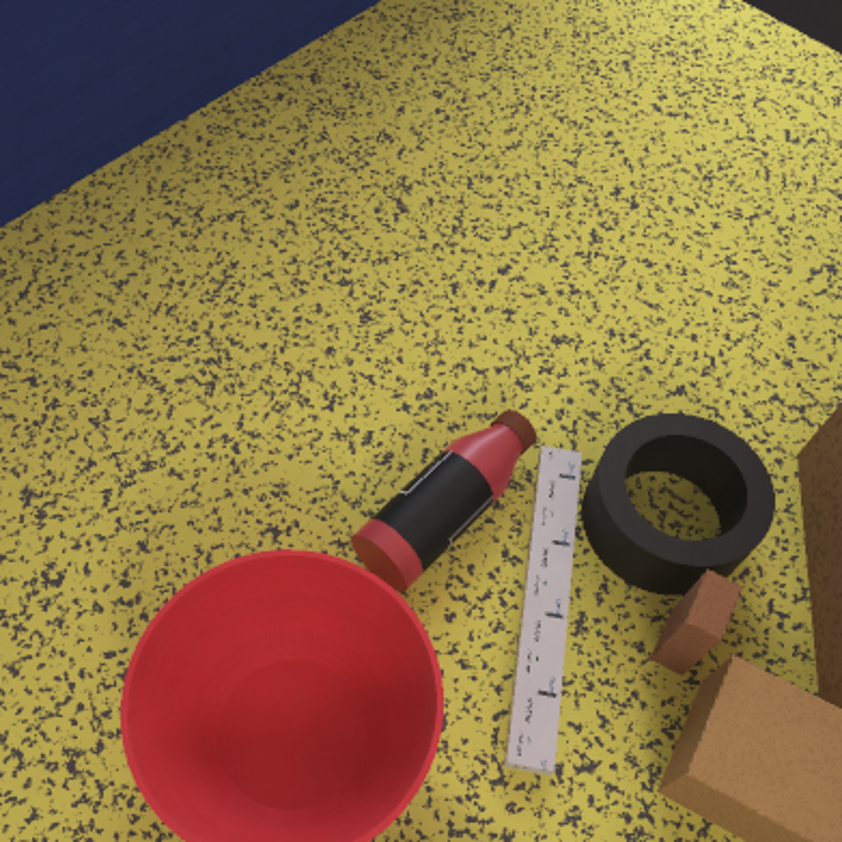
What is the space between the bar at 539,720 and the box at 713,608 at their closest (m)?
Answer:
0.05 m
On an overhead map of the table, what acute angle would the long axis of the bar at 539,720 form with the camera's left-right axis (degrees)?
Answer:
81 degrees
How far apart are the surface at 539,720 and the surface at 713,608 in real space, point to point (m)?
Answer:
0.12 m
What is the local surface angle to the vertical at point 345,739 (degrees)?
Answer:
90 degrees
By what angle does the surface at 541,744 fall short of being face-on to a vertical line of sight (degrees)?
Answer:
0 degrees
